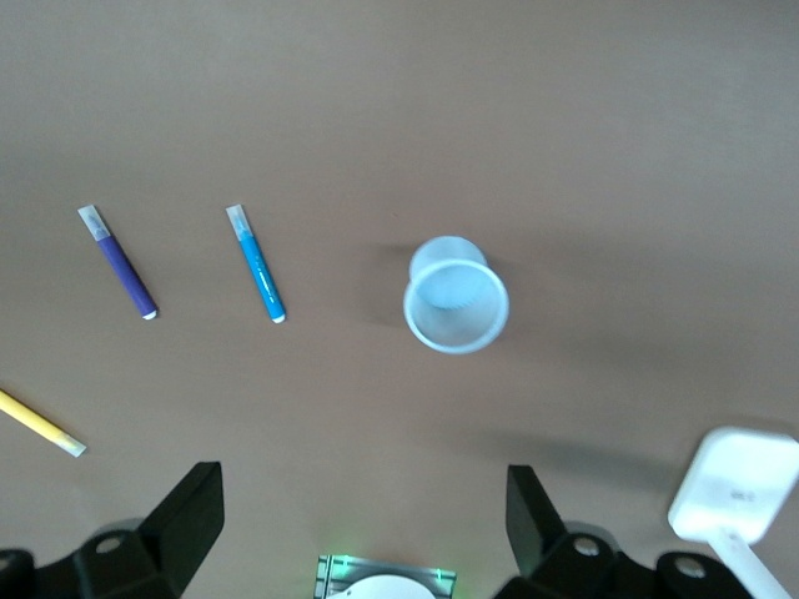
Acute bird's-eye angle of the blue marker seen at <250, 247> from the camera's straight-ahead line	22 deg
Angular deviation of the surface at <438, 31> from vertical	90 deg
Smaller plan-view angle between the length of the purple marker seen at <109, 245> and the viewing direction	27 deg
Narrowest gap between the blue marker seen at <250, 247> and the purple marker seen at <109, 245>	12.0 cm
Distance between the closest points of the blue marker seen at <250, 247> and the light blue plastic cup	14.0 cm
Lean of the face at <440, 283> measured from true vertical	89 deg
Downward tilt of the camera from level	69 deg
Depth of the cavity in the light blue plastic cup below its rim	8.9 cm
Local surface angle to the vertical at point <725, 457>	85 deg
